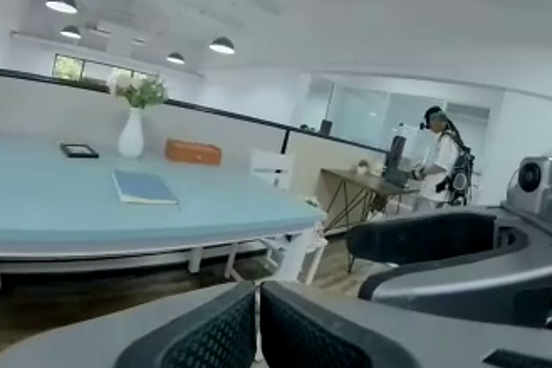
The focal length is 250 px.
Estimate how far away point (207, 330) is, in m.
0.070
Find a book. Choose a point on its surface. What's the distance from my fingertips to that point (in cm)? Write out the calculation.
Where the fingertips would meet: at (269, 275), depth ≈ 11.0 cm
Book: at (145, 187), depth ≈ 66.3 cm
Forward = object depth - fingertip depth = 66.3 - 11.0 = 55.3 cm
Right of the fingertips ≈ -30.1 cm
Down from the fingertips ≈ 2.6 cm
Distance = √(forward² + right² + down²) = √(55.3² + (-30.1)² + 2.6²) = 63.0 cm
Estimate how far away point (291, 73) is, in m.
5.081
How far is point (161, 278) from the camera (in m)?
1.376
